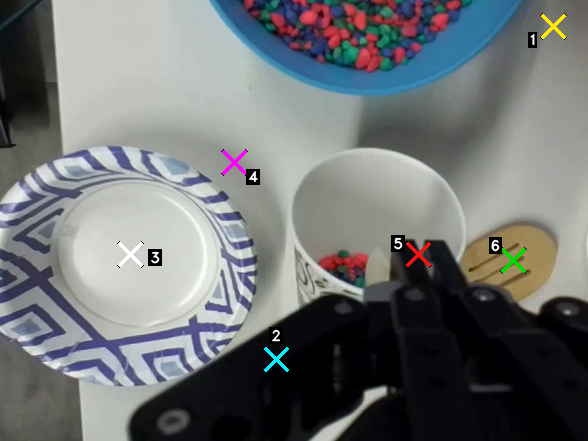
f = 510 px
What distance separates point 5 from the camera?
0.155 meters.
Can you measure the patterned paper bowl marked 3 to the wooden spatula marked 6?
0.273 meters.
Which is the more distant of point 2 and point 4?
Point 4.
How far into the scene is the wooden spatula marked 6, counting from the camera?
0.371 meters.
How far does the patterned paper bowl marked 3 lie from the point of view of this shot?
0.332 meters.
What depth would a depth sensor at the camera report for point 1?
0.324 meters.
